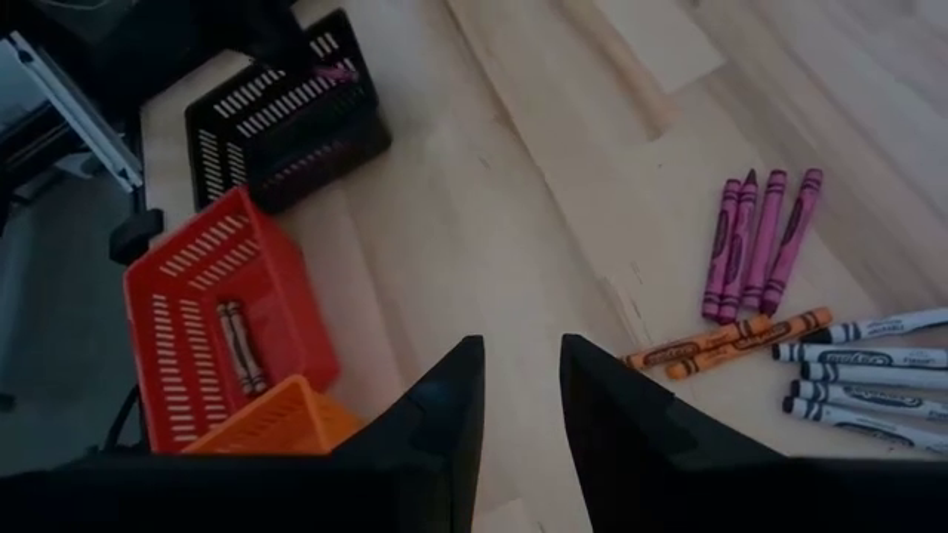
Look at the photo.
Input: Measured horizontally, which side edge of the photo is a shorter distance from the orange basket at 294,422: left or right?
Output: left
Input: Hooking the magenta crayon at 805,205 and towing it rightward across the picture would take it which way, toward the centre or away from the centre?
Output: away from the centre
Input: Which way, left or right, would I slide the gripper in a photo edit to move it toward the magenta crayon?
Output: right
